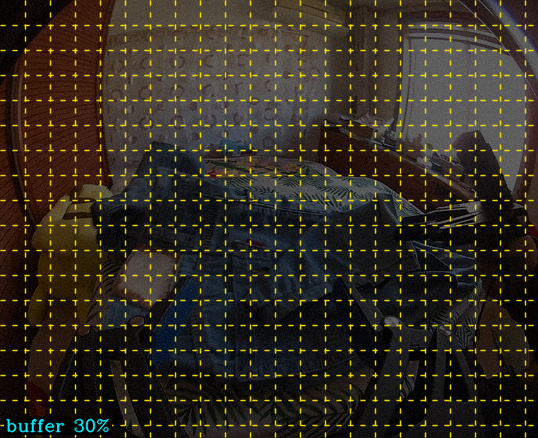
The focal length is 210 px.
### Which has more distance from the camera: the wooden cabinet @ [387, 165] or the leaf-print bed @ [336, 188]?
the wooden cabinet

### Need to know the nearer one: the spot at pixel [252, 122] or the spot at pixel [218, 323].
the spot at pixel [218, 323]

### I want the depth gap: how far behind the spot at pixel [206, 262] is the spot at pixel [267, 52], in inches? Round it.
about 52 in

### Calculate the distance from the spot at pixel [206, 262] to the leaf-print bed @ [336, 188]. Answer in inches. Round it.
about 14 in

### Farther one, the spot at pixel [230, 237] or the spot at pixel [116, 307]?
the spot at pixel [230, 237]

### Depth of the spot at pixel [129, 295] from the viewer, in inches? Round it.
about 5 in

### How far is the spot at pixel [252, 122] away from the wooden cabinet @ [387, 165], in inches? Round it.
about 53 in

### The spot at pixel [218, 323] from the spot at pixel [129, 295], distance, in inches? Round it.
about 3 in

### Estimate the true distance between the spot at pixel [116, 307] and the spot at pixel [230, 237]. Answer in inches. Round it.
about 5 in

